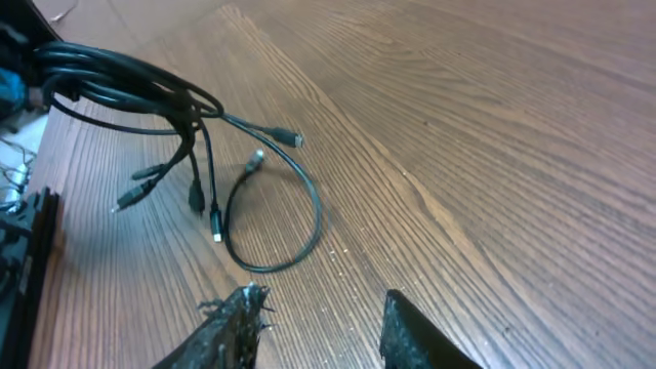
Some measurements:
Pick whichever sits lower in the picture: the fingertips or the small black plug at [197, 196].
the fingertips
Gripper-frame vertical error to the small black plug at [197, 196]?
8.7 cm down
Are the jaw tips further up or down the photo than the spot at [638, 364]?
up
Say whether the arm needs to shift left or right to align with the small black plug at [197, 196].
left
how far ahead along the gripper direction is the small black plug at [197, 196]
approximately 24.0 cm
